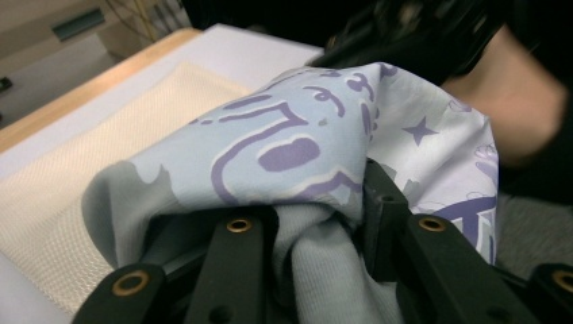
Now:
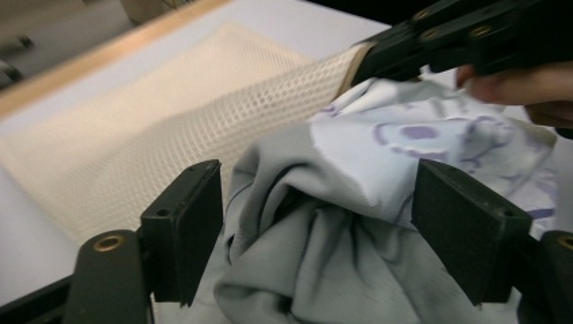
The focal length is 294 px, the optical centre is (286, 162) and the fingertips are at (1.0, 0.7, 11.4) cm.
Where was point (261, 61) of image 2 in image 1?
[214, 96]
